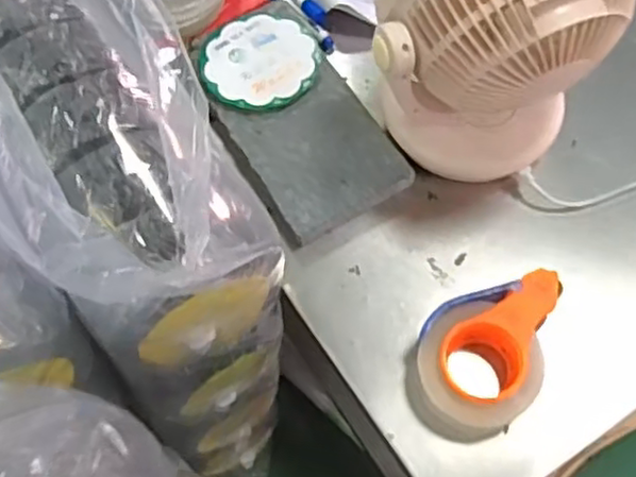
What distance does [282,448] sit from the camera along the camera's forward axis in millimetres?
1345

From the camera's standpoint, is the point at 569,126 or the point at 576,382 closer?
the point at 576,382

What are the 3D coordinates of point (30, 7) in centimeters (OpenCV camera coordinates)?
(-31.1, -24.9, 79.2)

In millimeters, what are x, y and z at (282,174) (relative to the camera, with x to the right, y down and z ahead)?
(-40, -71, 815)

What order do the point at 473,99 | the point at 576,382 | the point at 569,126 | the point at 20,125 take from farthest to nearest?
the point at 569,126 → the point at 576,382 → the point at 473,99 → the point at 20,125

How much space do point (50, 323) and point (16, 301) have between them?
0.036 m

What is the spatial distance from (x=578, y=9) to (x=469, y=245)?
0.939 ft

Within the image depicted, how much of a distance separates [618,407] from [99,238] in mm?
552

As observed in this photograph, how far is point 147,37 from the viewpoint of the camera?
24.20 inches

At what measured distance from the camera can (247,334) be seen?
0.771 meters

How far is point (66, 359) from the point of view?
705mm

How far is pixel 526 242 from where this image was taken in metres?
0.812

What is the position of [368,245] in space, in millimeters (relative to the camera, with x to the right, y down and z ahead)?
(56, 9, 807)

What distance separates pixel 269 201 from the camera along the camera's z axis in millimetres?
807

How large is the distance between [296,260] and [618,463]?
86.2cm

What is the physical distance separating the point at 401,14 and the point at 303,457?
0.926m

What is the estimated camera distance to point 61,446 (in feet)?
1.841

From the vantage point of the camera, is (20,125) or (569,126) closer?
(20,125)

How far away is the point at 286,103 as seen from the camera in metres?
0.849

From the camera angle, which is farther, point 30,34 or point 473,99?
point 30,34

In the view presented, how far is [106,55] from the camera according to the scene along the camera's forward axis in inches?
29.62

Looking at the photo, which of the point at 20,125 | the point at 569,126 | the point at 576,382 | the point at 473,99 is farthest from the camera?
the point at 569,126

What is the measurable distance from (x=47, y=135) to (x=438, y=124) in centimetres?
39.9
